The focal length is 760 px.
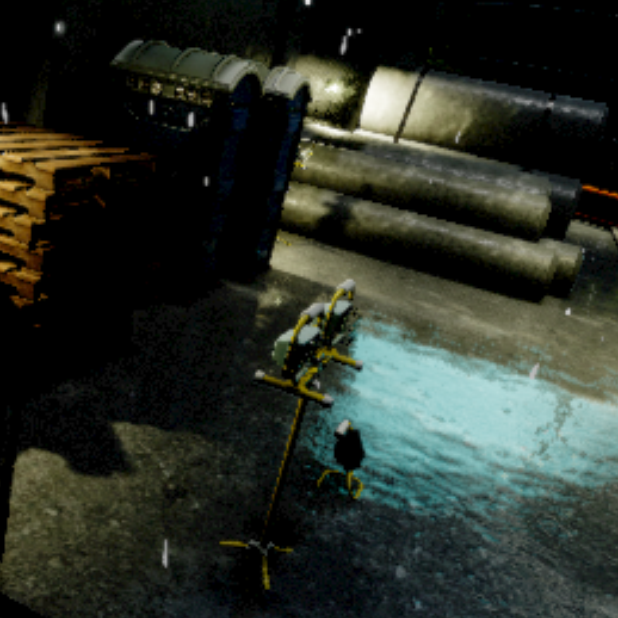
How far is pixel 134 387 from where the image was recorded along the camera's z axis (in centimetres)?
688

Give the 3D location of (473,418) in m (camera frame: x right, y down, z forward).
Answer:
(1.65, 1.18, 8.37)

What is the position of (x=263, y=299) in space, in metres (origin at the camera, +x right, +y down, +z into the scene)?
(-0.70, -0.11, 10.71)

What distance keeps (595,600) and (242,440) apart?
9.25ft

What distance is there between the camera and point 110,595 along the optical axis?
4.16 metres

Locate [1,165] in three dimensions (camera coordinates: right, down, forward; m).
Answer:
(-2.41, -1.11, 5.68)

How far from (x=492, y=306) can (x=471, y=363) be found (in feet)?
12.0

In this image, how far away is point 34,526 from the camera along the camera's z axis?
14.9 ft

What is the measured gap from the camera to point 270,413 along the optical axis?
23.4 feet

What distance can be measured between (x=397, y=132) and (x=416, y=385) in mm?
12308

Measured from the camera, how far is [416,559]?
215 inches

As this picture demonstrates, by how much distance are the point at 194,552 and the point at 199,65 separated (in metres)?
6.19

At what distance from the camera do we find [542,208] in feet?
49.2

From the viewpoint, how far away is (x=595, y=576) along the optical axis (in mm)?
5934

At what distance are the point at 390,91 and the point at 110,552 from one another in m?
17.6

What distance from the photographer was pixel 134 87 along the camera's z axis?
360 inches

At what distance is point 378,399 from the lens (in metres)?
8.19
